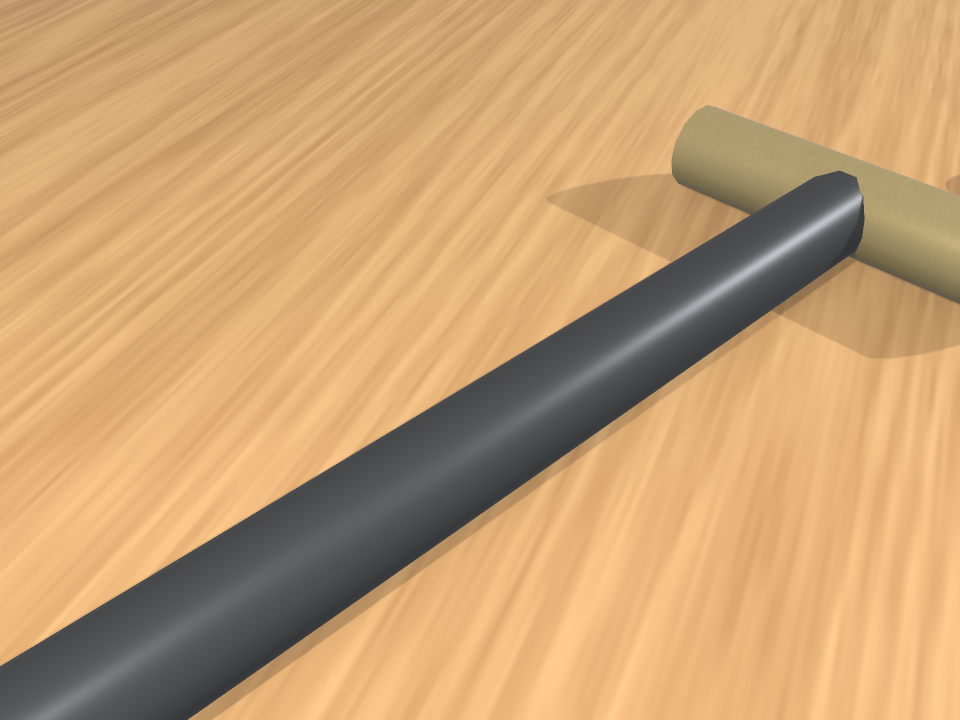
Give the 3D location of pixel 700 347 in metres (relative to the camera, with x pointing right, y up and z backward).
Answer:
(0.053, 0.003, -0.244)

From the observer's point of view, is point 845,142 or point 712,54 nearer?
point 845,142

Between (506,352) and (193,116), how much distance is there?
187mm

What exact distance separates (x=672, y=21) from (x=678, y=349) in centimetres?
27.1

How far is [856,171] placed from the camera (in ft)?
0.945

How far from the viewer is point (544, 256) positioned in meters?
0.302

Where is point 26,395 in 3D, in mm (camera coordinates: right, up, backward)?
(-114, -9, -253)

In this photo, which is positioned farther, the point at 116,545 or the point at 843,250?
the point at 843,250

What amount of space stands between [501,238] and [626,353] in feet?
0.308

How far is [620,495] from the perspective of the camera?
0.224 m

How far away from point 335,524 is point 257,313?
110 millimetres

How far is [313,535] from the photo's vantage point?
0.601ft

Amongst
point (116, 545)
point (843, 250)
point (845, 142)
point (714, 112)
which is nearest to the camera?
point (116, 545)

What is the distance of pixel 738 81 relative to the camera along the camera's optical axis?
15.94 inches

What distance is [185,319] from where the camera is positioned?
0.913ft

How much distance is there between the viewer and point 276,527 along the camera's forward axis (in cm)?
18.3

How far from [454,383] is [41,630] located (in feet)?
0.358

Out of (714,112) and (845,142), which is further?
(845,142)

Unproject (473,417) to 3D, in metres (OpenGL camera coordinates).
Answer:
(-0.001, -0.012, -0.207)

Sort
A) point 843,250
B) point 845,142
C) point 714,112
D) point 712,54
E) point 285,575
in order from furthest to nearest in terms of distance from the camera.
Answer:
point 712,54 → point 845,142 → point 714,112 → point 843,250 → point 285,575

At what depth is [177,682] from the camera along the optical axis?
16.6cm

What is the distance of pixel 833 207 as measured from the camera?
10.90 inches

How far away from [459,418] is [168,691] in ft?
0.247
